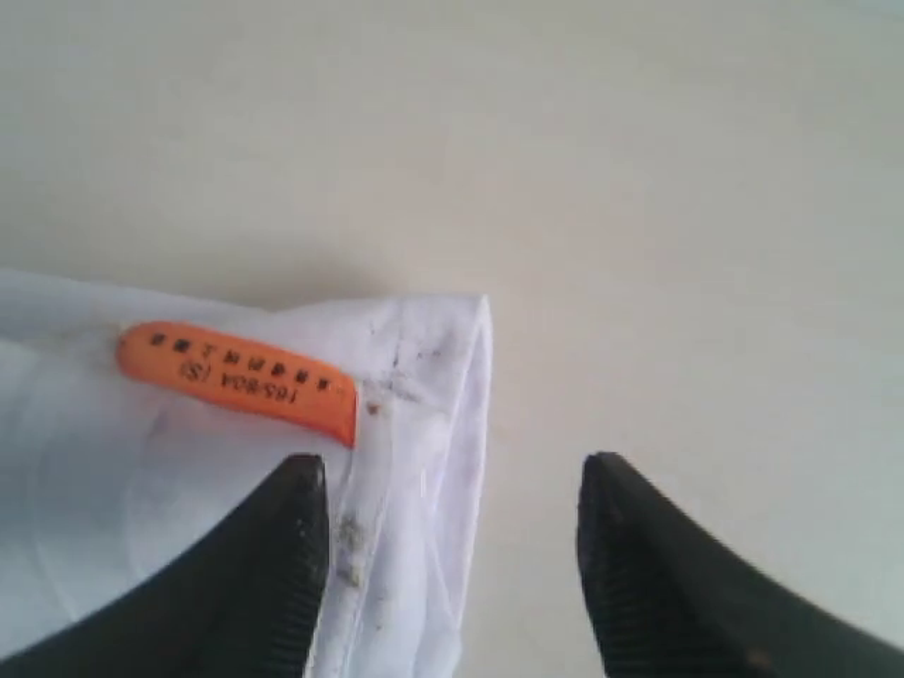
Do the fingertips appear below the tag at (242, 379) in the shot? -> yes
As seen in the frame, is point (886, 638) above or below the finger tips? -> below
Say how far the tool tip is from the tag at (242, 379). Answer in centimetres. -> 6.1 centimetres
